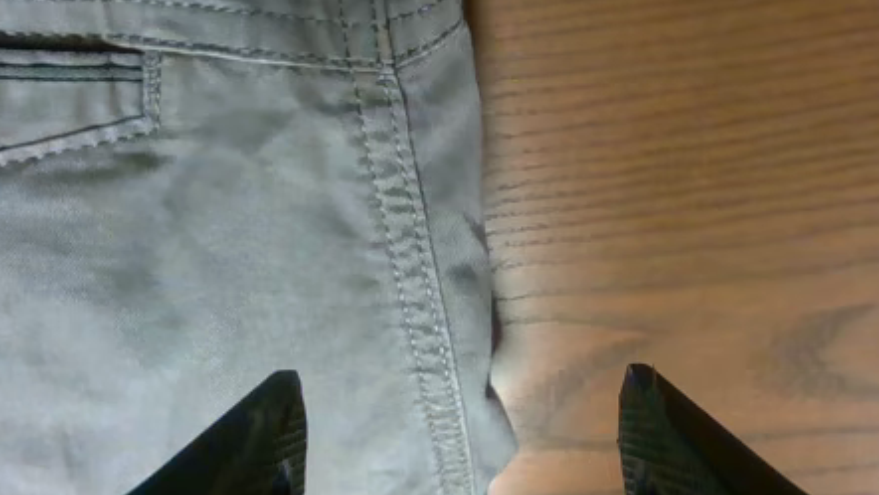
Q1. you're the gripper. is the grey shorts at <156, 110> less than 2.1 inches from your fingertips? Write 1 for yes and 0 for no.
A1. 0

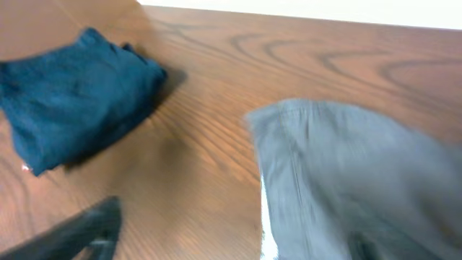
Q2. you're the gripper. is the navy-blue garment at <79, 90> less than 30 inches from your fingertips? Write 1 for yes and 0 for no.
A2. 1

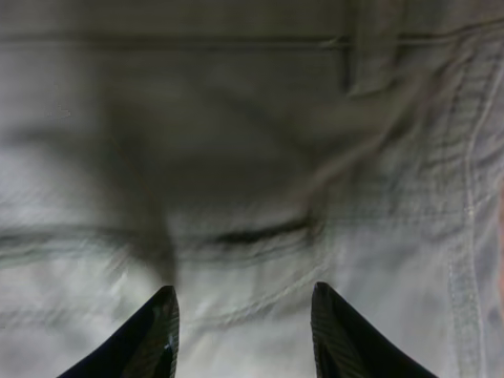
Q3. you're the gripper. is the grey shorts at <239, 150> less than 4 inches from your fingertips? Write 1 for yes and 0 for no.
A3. 1

